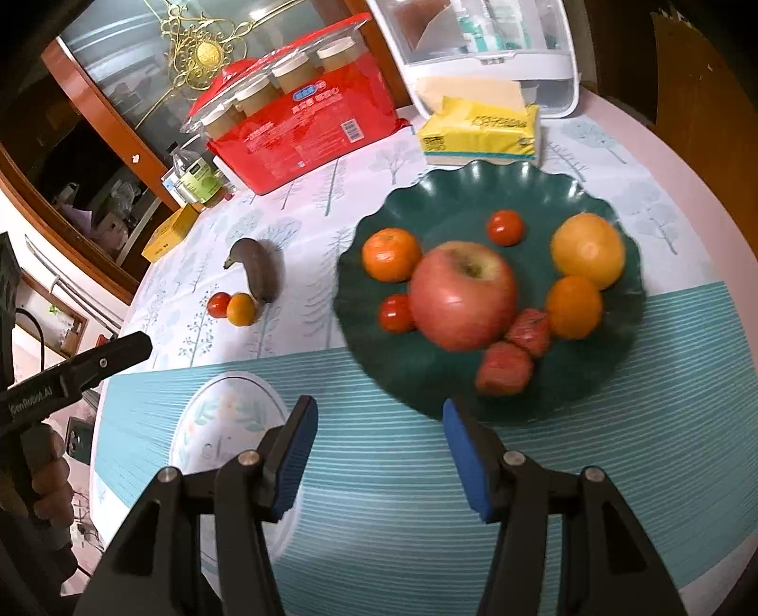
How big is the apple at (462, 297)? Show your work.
Physical size ≈ 6.3 cm
Opposite edges: (456, 240), (469, 350)
Apparent size = √((469 − 456)² + (350 − 240)²) = 111 px
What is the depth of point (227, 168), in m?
0.460
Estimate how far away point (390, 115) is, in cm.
36.6
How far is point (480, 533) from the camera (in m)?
0.130
